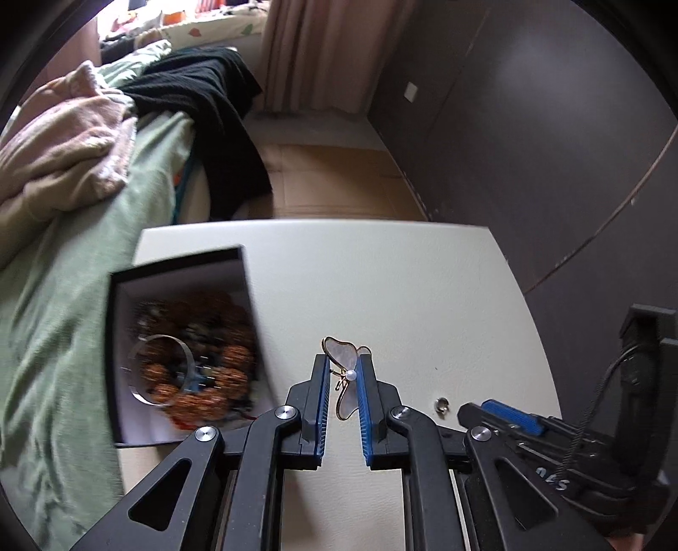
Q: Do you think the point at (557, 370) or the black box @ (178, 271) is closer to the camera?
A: the black box @ (178, 271)
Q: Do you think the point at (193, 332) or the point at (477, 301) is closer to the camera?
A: the point at (193, 332)
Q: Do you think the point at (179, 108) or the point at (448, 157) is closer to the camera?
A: the point at (179, 108)
